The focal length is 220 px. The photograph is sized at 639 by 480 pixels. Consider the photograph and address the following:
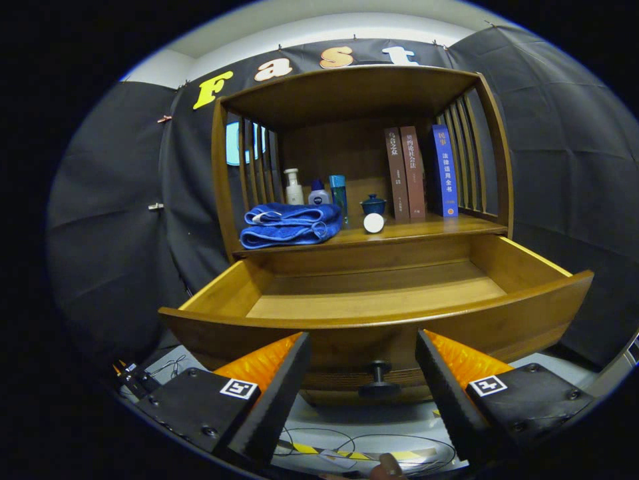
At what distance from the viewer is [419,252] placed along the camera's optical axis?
0.449 meters

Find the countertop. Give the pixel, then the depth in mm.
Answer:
[438, 228], 356 mm

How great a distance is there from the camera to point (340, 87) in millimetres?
372

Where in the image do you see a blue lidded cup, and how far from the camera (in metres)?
[373, 204], 0.555 metres

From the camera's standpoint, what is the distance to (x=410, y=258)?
0.457 m

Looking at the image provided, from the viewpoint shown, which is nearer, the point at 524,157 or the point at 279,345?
the point at 279,345

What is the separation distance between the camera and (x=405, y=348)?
5.64 inches

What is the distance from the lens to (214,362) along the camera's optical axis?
0.203 meters

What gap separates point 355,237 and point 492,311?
28.0cm

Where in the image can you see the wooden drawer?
(558, 283)

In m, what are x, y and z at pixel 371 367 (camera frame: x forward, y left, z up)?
(0.152, -0.039, -0.125)

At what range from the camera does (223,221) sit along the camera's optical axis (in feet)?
1.290

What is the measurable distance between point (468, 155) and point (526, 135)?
634 mm

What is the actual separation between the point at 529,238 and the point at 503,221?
2.124 feet

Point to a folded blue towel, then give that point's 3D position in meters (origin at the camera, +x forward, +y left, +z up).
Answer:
(291, 225), at (0.389, 0.051, 0.031)

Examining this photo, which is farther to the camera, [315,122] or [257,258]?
[315,122]

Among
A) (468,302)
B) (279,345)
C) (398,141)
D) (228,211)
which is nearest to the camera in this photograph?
(279,345)

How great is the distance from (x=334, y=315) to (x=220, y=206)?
1.011 ft

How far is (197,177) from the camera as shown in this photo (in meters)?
1.053

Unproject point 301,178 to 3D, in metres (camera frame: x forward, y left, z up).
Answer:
(0.697, 0.067, 0.232)

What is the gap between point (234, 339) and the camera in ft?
0.572
